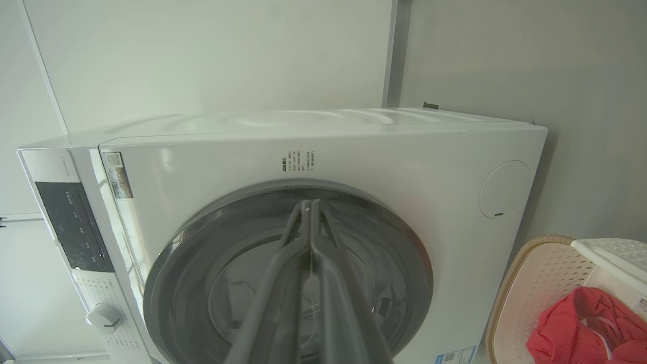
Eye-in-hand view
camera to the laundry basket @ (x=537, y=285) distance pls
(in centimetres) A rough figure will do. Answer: 37 cm
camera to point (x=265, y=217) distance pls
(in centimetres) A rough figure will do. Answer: 38 cm
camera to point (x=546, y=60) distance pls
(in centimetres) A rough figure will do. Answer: 46 cm
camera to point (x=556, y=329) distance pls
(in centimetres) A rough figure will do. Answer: 35 cm
